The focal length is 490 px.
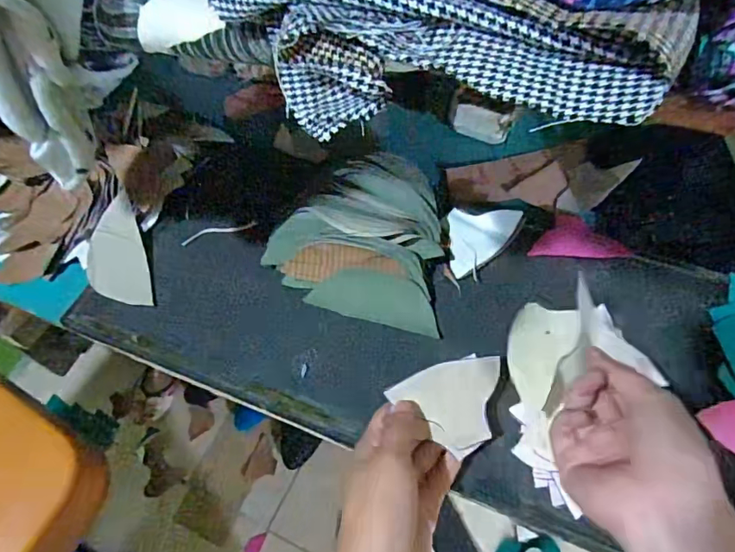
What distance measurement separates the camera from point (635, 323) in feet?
1.283

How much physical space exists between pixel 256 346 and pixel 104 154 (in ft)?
0.797

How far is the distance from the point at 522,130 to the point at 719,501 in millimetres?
383

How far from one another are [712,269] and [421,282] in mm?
245

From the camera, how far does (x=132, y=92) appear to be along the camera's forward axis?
49.1 cm

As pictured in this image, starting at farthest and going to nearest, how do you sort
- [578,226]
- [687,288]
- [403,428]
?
[578,226] → [687,288] → [403,428]

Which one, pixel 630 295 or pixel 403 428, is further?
pixel 630 295

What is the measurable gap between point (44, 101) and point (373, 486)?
0.250 meters

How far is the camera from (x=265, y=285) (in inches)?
16.93

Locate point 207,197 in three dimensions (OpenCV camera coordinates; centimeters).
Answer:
(-15.8, -7.7, 48.4)

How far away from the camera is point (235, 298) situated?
0.426 metres

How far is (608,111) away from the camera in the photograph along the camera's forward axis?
14.5 cm

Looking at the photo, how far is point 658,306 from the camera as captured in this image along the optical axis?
0.395m

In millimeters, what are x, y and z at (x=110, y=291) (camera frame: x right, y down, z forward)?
(-221, 13, 422)

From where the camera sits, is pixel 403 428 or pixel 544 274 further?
pixel 544 274

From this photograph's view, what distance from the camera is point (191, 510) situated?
0.923 m

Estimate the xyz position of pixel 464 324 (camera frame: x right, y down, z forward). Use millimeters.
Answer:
(79, 39, 397)

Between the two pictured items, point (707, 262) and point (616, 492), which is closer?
point (616, 492)

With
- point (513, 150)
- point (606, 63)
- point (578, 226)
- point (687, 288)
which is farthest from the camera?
point (513, 150)

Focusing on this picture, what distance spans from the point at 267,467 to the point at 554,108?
951 millimetres

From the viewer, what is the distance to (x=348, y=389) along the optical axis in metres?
0.377

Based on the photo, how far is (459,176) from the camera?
501 mm

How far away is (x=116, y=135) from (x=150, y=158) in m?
0.044
